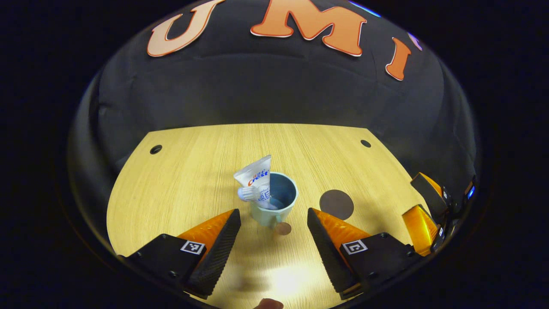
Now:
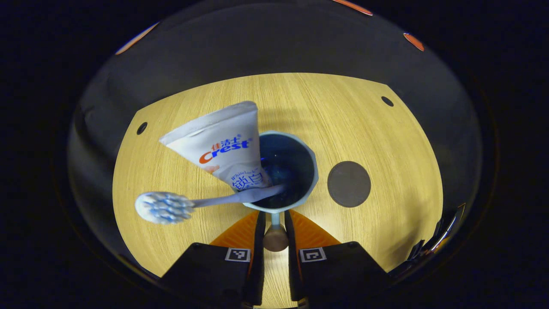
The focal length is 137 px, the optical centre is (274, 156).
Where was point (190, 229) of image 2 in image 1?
hidden
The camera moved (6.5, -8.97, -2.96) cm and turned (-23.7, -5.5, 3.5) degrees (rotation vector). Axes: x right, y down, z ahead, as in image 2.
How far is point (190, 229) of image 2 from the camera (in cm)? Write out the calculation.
In image 1: hidden, so can't triangulate
Depth by eye ≈ 19.2 cm
